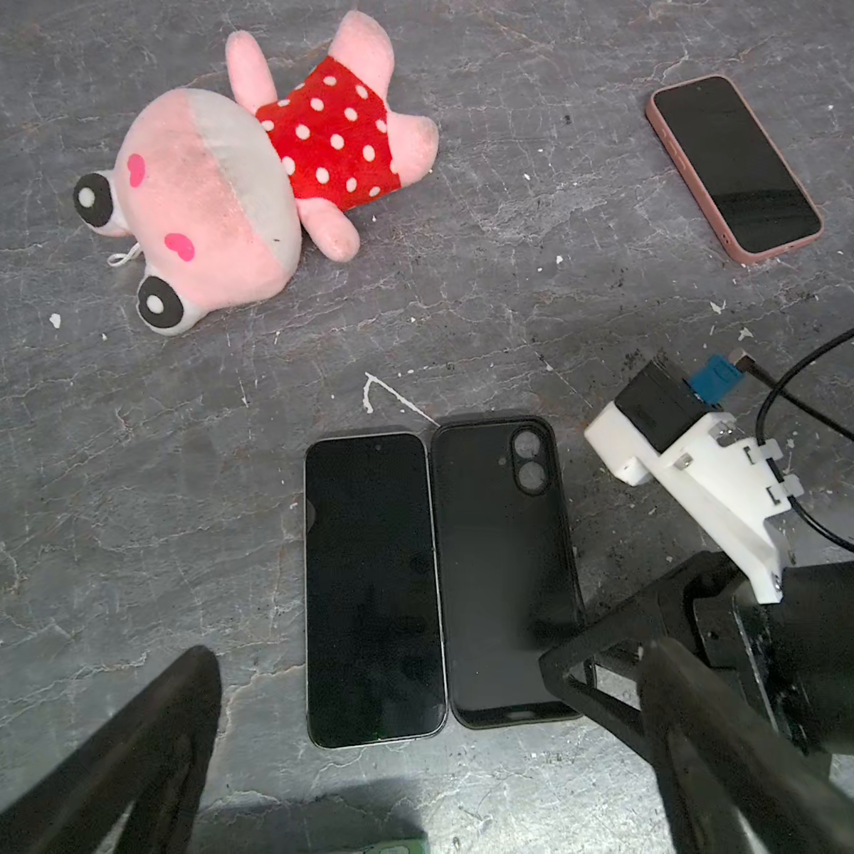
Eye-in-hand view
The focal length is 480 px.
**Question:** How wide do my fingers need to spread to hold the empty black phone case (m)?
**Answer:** Approx. 0.077 metres.

